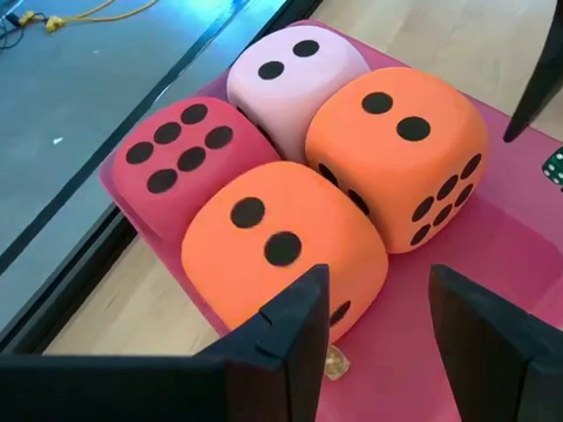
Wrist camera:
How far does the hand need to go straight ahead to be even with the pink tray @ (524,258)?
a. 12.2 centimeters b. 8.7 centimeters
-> a
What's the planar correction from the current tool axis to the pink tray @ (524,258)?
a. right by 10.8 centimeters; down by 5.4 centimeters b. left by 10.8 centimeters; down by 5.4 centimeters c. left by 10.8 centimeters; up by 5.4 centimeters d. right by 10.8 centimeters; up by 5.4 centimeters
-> a
